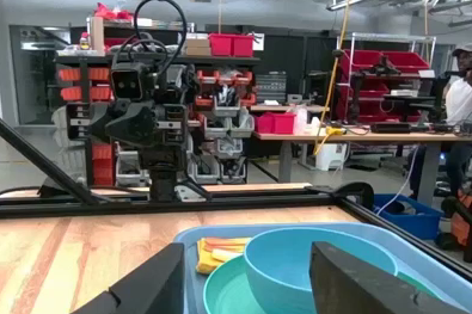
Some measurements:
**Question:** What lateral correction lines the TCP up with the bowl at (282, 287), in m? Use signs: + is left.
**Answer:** -0.053

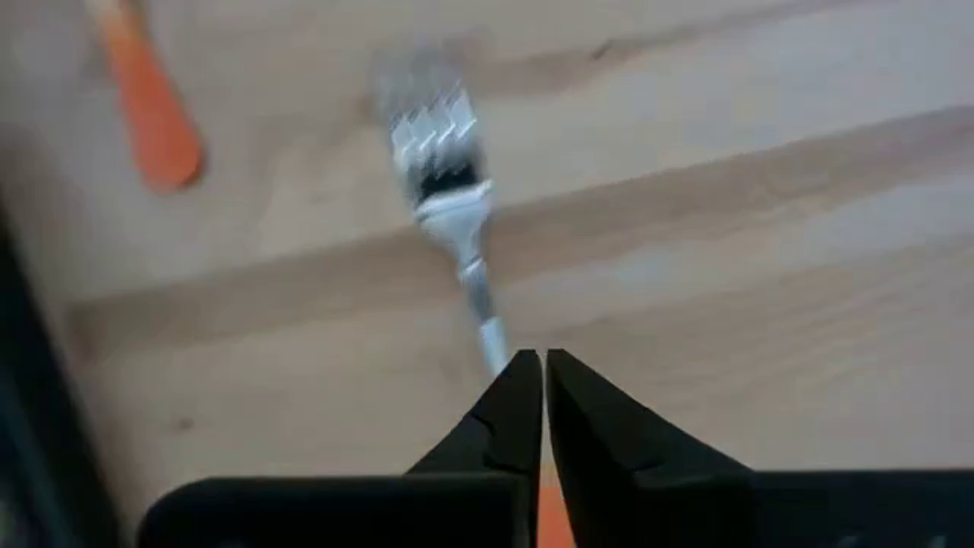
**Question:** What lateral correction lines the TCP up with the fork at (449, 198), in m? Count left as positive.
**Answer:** 0.025

